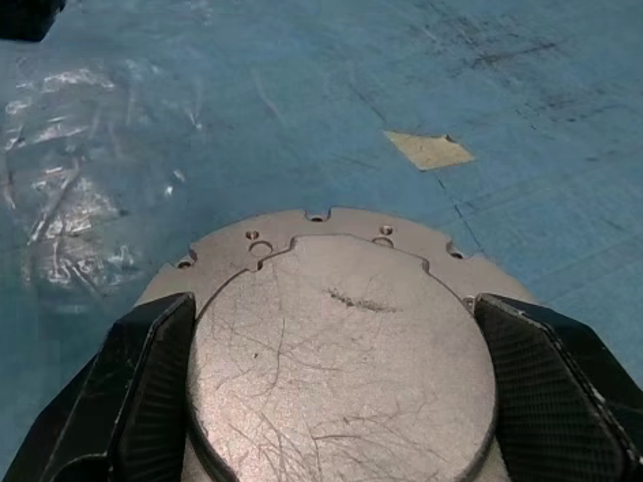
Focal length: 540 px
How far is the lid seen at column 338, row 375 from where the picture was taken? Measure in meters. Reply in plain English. By my estimate, the lid seen at column 338, row 375 is 0.09 metres from the camera.
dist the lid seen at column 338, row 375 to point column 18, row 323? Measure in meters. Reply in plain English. The Euclidean distance from the lid seen at column 338, row 375 to point column 18, row 323 measures 0.10 metres.
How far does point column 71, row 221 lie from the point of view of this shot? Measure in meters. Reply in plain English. The range from the camera to point column 71, row 221 is 0.17 metres.
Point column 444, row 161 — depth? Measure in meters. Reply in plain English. By my estimate, point column 444, row 161 is 0.21 metres from the camera.
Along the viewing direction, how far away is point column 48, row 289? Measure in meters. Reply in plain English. Measured from the camera, point column 48, row 289 is 0.15 metres away.
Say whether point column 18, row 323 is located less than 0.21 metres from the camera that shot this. Yes.
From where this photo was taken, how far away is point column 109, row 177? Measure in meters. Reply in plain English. The camera sees point column 109, row 177 at a depth of 0.19 metres.
